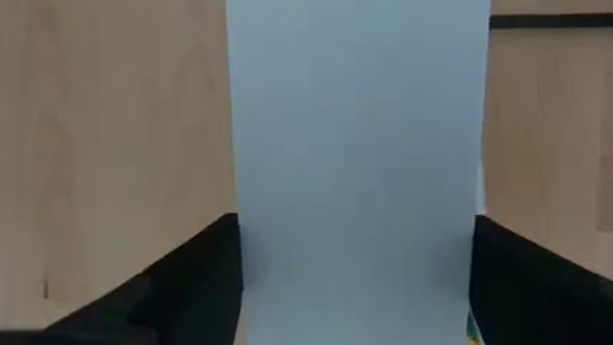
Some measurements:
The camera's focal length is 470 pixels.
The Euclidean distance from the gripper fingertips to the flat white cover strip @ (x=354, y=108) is 2.9 cm.
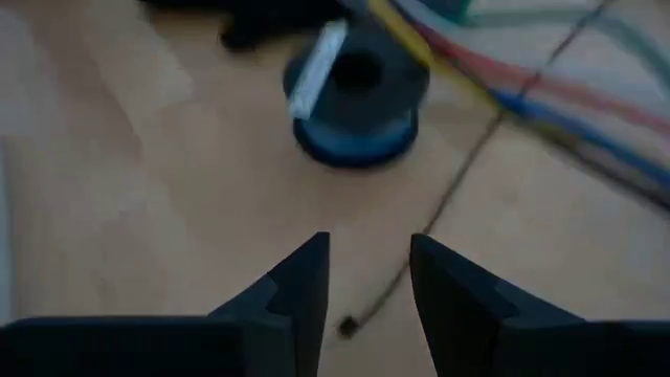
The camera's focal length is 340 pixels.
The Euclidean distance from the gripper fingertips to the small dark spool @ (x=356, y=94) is 7.5 cm.
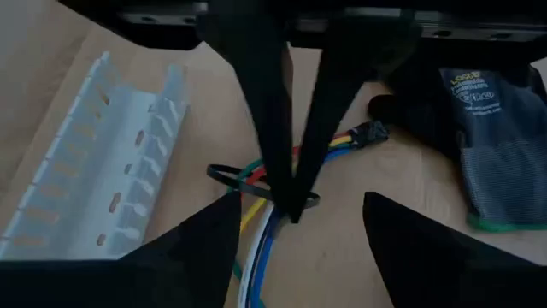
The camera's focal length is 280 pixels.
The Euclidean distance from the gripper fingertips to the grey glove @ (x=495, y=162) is 21.0 cm.
